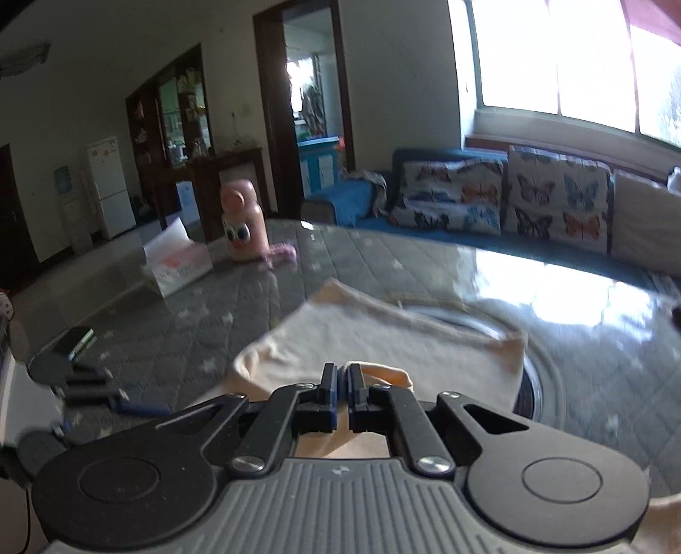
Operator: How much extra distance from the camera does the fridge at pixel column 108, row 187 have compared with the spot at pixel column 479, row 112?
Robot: Roughly 1.31 metres
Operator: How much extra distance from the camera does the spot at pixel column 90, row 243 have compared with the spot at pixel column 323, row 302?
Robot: Roughly 2.99 metres
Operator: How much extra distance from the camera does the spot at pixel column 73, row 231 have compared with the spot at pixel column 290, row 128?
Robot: Roughly 0.61 metres
